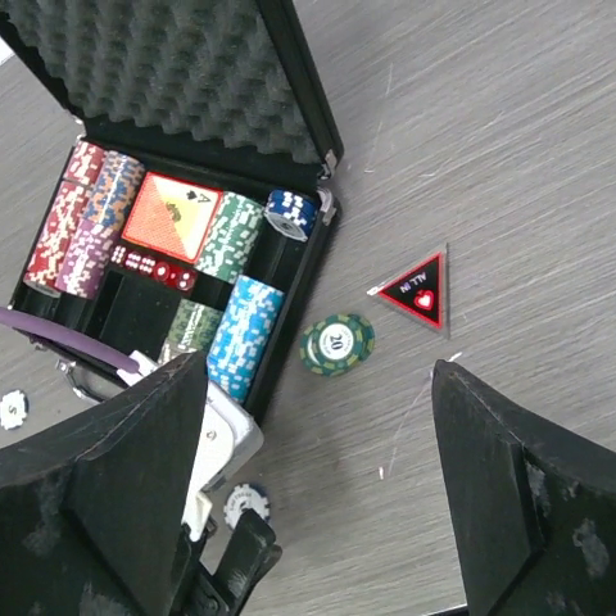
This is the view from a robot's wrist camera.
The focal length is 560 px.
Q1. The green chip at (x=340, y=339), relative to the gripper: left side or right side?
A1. right

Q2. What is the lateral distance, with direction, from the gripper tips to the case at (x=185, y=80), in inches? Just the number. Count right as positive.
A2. -4.1

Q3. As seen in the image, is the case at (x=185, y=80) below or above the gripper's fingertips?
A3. above

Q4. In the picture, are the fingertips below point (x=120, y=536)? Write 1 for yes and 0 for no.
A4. 0

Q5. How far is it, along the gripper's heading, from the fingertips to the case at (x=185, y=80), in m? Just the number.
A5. 0.311

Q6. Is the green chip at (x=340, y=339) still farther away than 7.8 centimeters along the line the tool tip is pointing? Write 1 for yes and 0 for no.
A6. 1

